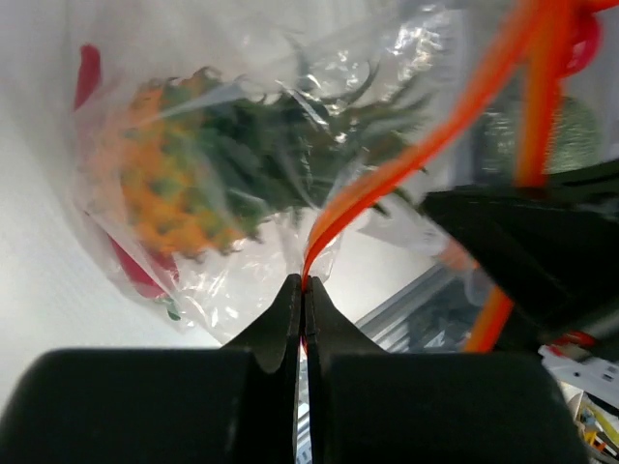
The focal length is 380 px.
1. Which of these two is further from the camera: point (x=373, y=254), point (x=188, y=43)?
Point (x=373, y=254).
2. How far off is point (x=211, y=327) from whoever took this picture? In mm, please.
Approx. 347 millimetres.
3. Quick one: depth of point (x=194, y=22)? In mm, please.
Approx. 253 millimetres.
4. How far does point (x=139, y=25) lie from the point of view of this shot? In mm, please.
Approx. 236 millimetres.
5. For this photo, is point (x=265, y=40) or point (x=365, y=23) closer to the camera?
Point (x=265, y=40).
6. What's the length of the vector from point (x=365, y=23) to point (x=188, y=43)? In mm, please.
Approx. 161 millimetres.
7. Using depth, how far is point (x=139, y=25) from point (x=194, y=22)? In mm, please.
Approx. 36 millimetres.
